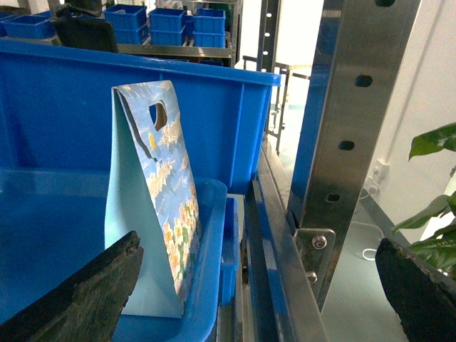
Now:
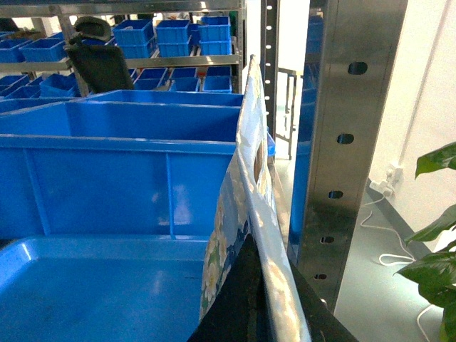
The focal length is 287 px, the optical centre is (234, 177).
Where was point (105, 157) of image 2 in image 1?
[90, 73]
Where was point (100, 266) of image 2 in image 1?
[76, 201]
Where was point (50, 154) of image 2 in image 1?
[26, 64]
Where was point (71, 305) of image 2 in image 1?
[38, 232]
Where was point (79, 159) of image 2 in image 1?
[60, 74]
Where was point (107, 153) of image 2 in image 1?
[93, 69]
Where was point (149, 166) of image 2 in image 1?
hidden
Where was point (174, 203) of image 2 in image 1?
hidden
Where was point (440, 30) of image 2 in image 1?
[433, 27]
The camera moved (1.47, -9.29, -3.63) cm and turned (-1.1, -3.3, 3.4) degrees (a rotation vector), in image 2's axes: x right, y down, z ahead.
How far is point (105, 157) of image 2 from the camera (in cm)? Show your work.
Match in image 1: (90, 73)
Lens distortion: small
Without the rotation = (90, 73) rotated by (1.1, 3.3, -3.4) degrees = (103, 78)
Disparity in y = 78 − 157 = -79 px
Pixels from centre = 78 − 177 = -99 px
Depth = (focal length × move down − pixels from centre × move ahead) ÷ disparity = (287 × (-9.29) − (-99) × (-3.63)) ÷ (-79) = (-2666.23 − 359.37) ÷ (-79) = -3025.6 ÷ (-79) = 38.3 cm
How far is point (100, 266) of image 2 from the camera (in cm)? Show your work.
Match in image 1: (76, 201)
Lens distortion: small
Without the rotation = (76, 201) rotated by (1.1, 3.3, -3.4) degrees = (99, 203)
Disparity in y = 203 − 266 = -63 px
Pixels from centre = 203 − 177 = 26 px
Depth = (focal length × move down − pixels from centre × move ahead) ÷ disparity = (287 × (-9.29) − 26 × (-3.63)) ÷ (-63) = (-2666.23 − (-94.38)) ÷ (-63) = -2571.85 ÷ (-63) = 40.8 cm
